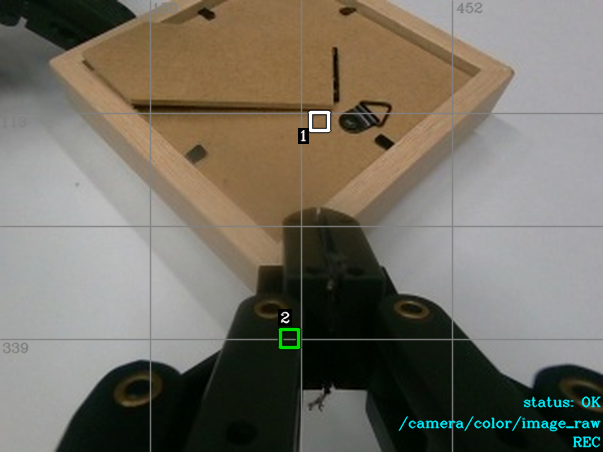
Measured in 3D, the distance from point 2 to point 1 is 95 mm.
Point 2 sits 60 mm from the camera.
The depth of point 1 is 140 mm.
